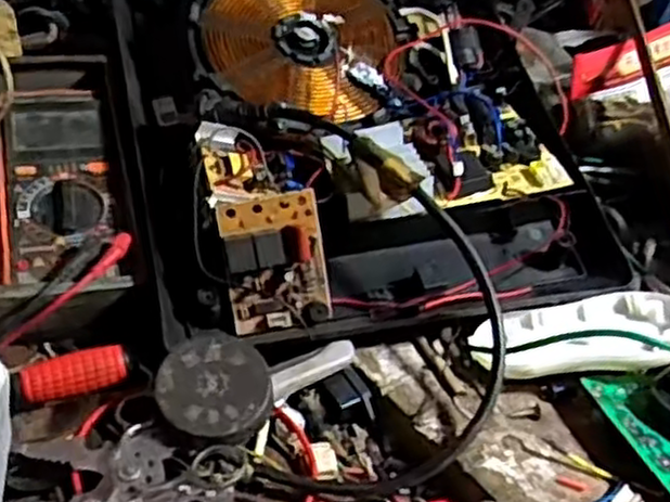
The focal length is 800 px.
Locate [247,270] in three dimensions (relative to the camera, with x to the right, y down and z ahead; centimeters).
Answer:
(-4.9, 1.1, 44.7)

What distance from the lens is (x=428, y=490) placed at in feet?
1.389

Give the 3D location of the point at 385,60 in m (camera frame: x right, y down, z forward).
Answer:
(0.037, -0.139, 0.583)

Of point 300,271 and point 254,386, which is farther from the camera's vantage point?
point 300,271

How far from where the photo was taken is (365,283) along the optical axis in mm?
501

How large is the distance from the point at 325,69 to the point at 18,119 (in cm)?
21.4

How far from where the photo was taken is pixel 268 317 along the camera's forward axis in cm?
46.9

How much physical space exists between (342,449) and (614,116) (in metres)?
0.370

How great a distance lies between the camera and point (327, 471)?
1.399 ft

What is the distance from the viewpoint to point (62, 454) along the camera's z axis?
38.8cm

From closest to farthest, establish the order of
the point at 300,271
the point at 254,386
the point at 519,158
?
the point at 254,386 → the point at 300,271 → the point at 519,158

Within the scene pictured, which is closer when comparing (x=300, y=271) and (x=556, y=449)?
(x=556, y=449)

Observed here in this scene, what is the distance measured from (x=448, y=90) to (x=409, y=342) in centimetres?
18.3

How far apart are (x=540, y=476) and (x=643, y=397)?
0.072m

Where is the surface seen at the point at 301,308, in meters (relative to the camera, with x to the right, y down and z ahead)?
(-0.019, 0.033, 0.470)

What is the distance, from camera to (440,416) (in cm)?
43.5

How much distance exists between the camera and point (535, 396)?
45.5 centimetres

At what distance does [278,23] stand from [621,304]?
29.7 centimetres

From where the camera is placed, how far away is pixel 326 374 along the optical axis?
1.456 ft

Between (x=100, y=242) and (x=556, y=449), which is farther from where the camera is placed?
(x=100, y=242)

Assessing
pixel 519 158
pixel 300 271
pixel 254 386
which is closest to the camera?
pixel 254 386

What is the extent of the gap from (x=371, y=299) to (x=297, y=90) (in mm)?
159

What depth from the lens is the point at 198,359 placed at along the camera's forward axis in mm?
411
